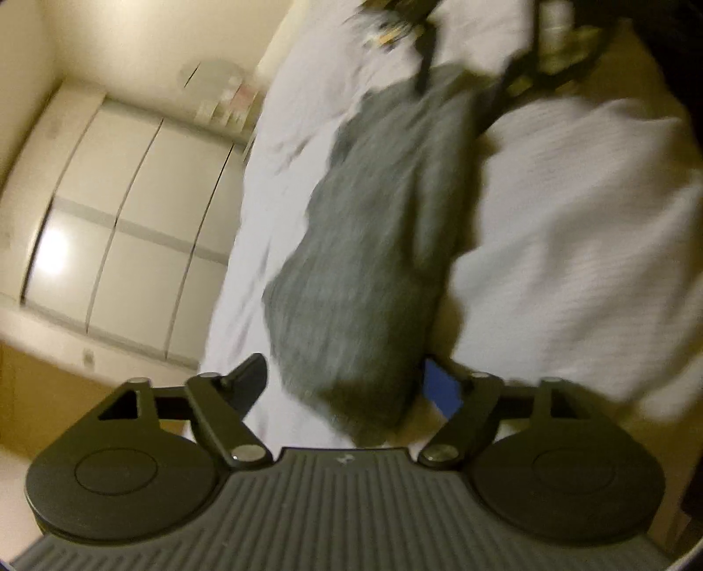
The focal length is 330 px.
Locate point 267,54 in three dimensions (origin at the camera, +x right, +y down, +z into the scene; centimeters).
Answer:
(-40.8, -116.7, 133.3)

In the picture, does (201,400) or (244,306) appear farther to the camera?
(244,306)

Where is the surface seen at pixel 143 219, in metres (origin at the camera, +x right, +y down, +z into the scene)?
(-1.354, -0.426, 1.835)

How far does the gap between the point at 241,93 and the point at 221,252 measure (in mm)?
1067

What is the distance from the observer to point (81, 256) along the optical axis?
1.58 meters

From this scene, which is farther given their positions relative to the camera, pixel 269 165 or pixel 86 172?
pixel 86 172

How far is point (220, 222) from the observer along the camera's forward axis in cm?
211.5

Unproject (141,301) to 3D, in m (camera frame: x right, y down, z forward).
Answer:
(-1.315, 0.111, 1.789)

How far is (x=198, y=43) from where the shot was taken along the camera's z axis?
1.36 metres

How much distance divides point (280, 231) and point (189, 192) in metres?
1.69

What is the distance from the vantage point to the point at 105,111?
5.512 ft

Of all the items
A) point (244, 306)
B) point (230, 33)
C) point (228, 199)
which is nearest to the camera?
point (244, 306)

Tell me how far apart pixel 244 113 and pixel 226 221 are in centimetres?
74.7

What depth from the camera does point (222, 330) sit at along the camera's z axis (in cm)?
95.7

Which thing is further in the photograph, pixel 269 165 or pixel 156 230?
pixel 156 230

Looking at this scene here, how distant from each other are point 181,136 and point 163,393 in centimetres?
250.4

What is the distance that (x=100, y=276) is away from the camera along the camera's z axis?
5.405ft

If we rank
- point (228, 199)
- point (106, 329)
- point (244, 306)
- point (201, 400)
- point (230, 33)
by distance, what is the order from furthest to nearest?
point (228, 199)
point (106, 329)
point (230, 33)
point (244, 306)
point (201, 400)

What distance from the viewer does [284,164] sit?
0.82 metres

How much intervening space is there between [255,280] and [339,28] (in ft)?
2.21

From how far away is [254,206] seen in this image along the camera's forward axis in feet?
3.49

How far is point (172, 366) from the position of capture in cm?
181.8

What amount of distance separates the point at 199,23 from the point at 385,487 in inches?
79.87
